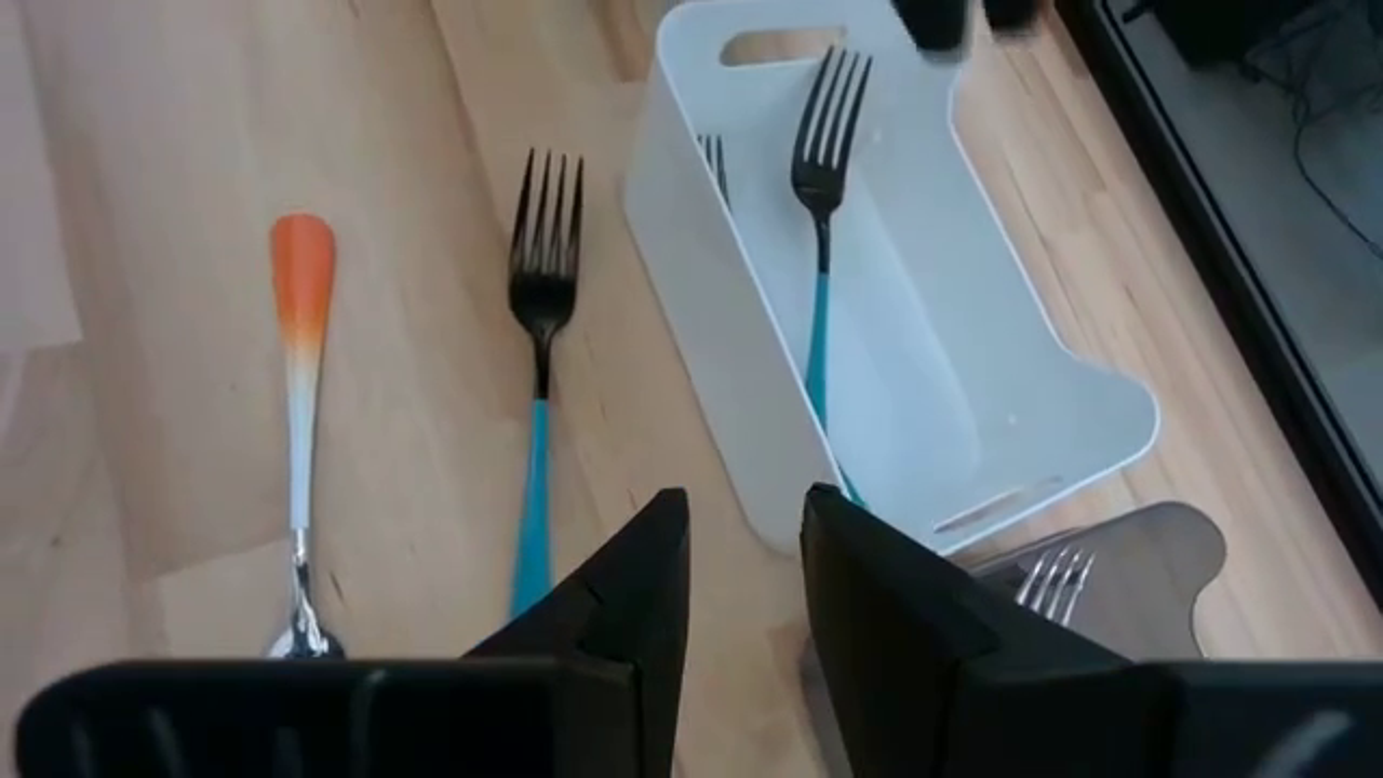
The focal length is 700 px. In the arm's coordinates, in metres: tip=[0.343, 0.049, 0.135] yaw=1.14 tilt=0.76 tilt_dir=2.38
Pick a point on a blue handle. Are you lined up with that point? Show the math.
Blue handle: at (534, 552)
Going straight down, the gripper lands at: (589, 585)
Offset right in the picture ≈ -0.019 m
Offset up in the picture ≈ 0.011 m
Picture right, in the arm's axes = (cos(yaw), sin(yaw)) = (cos(1.14), sin(1.14)) = (0.418, 0.909)
Picture up, in the arm's axes = (-sin(yaw), cos(yaw)) = (-0.909, 0.418)
Move = offset right × picture right + offset up × picture up = -0.019 × (0.418, 0.909) + 0.011 × (-0.909, 0.418) = (-0.018, -0.013) m
New position = tip + move = (0.343, 0.049) + (-0.018, -0.013) = (0.325, 0.036) m
Length of the move = √((-0.018)² + (-0.013)²) = 0.022 m
Lined up (within 0.02 m)? 0.022 ≥ 0.02, so no
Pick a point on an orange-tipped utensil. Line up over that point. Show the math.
Orange-tipped utensil: at (299, 236)
Going straight down, the gripper lands at: (589, 585)
Offset right in the picture ≈ -0.110 m
Offset up in the picture ≈ 0.115 m
Picture right, in the arm's axes = (cos(yaw), sin(yaw)) = (cos(1.14), sin(1.14)) = (0.418, 0.909)
Picture up, in the arm's axes = (-sin(yaw), cos(yaw)) = (-0.909, 0.418)
Move = offset right × picture right + offset up × picture up = -0.110 × (0.418, 0.909) + 0.115 × (-0.909, 0.418) = (-0.151, -0.052) m
New position = tip + move = (0.343, 0.049) + (-0.151, -0.052) = (0.192, -0.003) m
Length of the move = √((-0.151)² + (-0.052)²) = 0.160 m
Already lined up (within 0.02 m)? 0.160 ≥ 0.02, so no
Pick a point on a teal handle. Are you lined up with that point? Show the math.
Teal handle: at (824, 277)
Going straight down, the gripper lands at: (589, 585)
Offset right in the picture ≈ 0.089 m
Offset up in the picture ≈ 0.127 m
Picture right, in the arm's axes = (cos(yaw), sin(yaw)) = (cos(1.14), sin(1.14)) = (0.418, 0.909)
Picture up, in the arm's axes = (-sin(yaw), cos(yaw)) = (-0.909, 0.418)
Move = offset right × picture right + offset up × picture up = 0.089 × (0.418, 0.909) + 0.127 × (-0.909, 0.418) = (-0.078, 0.134) m
New position = tip + move = (0.343, 0.049) + (-0.078, 0.134) = (0.265, 0.183) m
Length of the move = √((-0.078)² + 0.134²) = 0.155 m
Lined up (within 0.02 m)? 0.155 ≥ 0.02, so no
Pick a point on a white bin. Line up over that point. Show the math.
White bin: at (982, 422)
Going straight down, the gripper lands at: (589, 585)
Offset right in the picture ≈ 0.174 m
Offset up in the picture ≈ 0.077 m
Picture right, in the arm's axes = (cos(yaw), sin(yaw)) = (cos(1.14), sin(1.14)) = (0.418, 0.909)
Picture up, in the arm's axes = (-sin(yaw), cos(yaw)) = (-0.909, 0.418)
Move = offset right × picture right + offset up × picture up = 0.174 × (0.418, 0.909) + 0.077 × (-0.909, 0.418) = (0.003, 0.190) m
New position = tip + move = (0.343, 0.049) + (0.003, 0.190) = (0.346, 0.239) m
Length of the move = √(0.003² + 0.190²) = 0.190 m
Already lined up (within 0.02 m)? 0.190 ≥ 0.02, so no
